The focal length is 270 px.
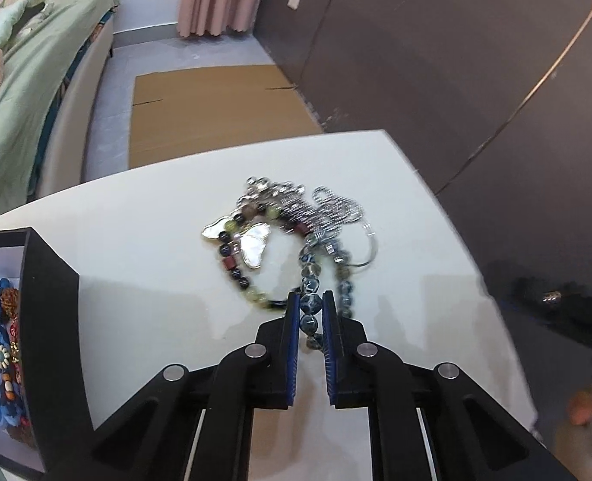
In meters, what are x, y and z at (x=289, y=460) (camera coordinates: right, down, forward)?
(-0.005, 0.125, 0.113)

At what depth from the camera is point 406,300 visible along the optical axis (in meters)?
0.179

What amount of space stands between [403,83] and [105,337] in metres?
0.760

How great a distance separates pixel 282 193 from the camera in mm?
188

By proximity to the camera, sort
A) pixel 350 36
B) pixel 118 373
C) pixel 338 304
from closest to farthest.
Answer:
pixel 118 373, pixel 338 304, pixel 350 36

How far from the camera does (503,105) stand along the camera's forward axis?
36.3 cm

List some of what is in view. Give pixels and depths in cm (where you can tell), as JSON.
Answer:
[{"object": "white table", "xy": [157, 267], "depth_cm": 14.5}, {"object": "blue-grey bead bracelet", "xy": [310, 306]}]

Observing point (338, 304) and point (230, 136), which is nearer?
point (338, 304)

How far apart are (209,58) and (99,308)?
1338mm

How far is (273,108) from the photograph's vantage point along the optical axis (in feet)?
3.066

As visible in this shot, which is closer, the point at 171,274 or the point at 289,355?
the point at 289,355

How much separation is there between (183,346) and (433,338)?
0.557 feet

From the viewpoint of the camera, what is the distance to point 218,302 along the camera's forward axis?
14.7 cm

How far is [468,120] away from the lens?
45.1 centimetres

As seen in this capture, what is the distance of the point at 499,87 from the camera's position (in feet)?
1.155

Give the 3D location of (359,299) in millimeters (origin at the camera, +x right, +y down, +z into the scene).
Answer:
(42, 39, 171)

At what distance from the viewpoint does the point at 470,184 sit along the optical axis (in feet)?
1.642

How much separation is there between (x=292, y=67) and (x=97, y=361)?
122.3 centimetres
